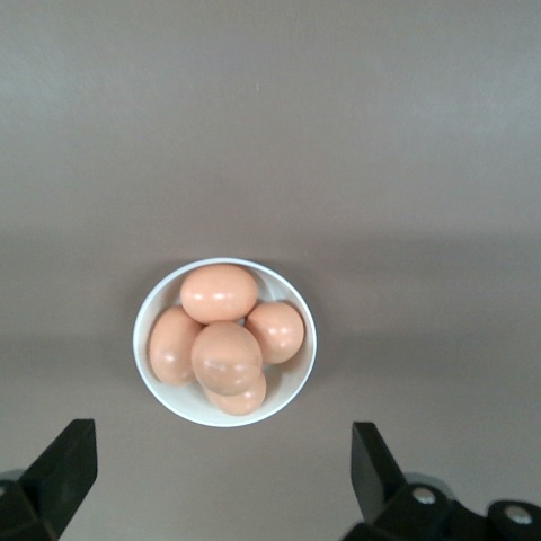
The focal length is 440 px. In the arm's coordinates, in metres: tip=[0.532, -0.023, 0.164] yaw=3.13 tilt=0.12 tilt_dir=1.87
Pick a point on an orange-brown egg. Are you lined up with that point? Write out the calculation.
Orange-brown egg: pixel (227, 361)
Going straight down, the gripper lands at: (230, 339)
Error right in the picture ≈ -0.002 m
Error up in the picture ≈ -0.010 m
Picture right, in the arm's axes = (cos(yaw), sin(yaw)) = (cos(3.13), sin(3.13)) = (-1.000, 0.012)
Picture up, in the arm's axes = (-sin(yaw), cos(yaw)) = (-0.012, -1.000)
Move = error right × picture right + error up × picture up = -0.002 × (-1.000, 0.012) + (-0.010) × (-0.012, -1.000) = (0.002, 0.010) m
Target = tip + move = (0.532, -0.023) + (0.002, 0.010) = (0.534, -0.013) m
Distance to move = √(0.002² + 0.010²) = 0.010 m
Lined up (within 0.02 m)? 0.010 < 0.02, so yes
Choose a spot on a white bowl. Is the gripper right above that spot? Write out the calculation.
White bowl: pixel (187, 400)
Going straight down, the gripper lands at: (230, 339)
Error right in the picture ≈ -0.030 m
Error up in the picture ≈ -0.058 m
Picture right, in the arm's axes = (cos(yaw), sin(yaw)) = (cos(3.13), sin(3.13)) = (-1.000, 0.012)
Picture up, in the arm's axes = (-sin(yaw), cos(yaw)) = (-0.012, -1.000)
Move = error right × picture right + error up × picture up = -0.030 × (-1.000, 0.012) + (-0.058) × (-0.012, -1.000) = (0.031, 0.058) m
Target = tip + move = (0.532, -0.023) + (0.031, 0.058) = (0.563, 0.035) m
Distance to move = √(0.031² + 0.058²) = 0.066 m
Lined up (within 0.02 m)? 0.066 ≥ 0.02, so no
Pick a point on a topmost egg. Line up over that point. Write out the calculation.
Topmost egg: pixel (216, 292)
Going straight down, the gripper lands at: (230, 339)
Error right in the picture ≈ -0.008 m
Error up in the picture ≈ 0.022 m
Picture right, in the arm's axes = (cos(yaw), sin(yaw)) = (cos(3.13), sin(3.13)) = (-1.000, 0.012)
Picture up, in the arm's axes = (-sin(yaw), cos(yaw)) = (-0.012, -1.000)
Move = error right × picture right + error up × picture up = -0.008 × (-1.000, 0.012) + 0.022 × (-0.012, -1.000) = (0.008, -0.022) m
Target = tip + move = (0.532, -0.023) + (0.008, -0.022) = (0.540, -0.045) m
Distance to move = √(0.008² + (-0.022)²) = 0.023 m
Lined up before the move (within 0.02 m)? 0.023 ≥ 0.02, so no
